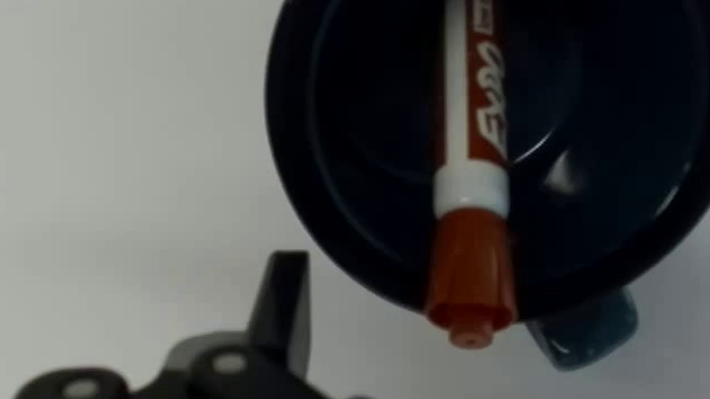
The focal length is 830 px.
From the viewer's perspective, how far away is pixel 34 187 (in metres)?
0.263

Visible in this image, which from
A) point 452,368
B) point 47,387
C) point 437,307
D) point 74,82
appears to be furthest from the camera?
point 452,368

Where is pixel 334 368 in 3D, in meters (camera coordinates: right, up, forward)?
(-0.007, -0.058, 0.287)

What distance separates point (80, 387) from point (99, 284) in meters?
0.173

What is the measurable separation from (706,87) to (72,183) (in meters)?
0.188

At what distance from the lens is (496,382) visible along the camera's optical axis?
29.2cm

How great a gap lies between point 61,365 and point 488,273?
179 millimetres

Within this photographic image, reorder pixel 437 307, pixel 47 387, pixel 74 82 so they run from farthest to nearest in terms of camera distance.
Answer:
pixel 74 82 > pixel 437 307 > pixel 47 387

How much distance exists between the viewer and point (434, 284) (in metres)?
0.172

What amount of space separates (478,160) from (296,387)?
0.087 m

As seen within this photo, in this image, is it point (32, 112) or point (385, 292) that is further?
point (32, 112)

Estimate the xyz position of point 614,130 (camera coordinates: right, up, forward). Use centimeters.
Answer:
(6.9, 1.9, 21.9)

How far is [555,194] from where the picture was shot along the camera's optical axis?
0.740 feet

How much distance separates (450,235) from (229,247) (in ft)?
0.376

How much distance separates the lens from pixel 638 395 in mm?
297

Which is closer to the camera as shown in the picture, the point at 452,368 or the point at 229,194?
the point at 229,194

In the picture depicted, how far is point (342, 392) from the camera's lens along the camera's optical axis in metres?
0.289

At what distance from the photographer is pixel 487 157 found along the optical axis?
18.3cm

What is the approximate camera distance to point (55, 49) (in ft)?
0.826

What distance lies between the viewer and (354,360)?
286 millimetres

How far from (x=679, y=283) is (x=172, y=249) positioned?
0.567 ft

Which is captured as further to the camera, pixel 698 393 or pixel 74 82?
pixel 698 393

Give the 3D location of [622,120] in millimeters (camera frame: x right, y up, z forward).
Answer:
(70, 21, 216)
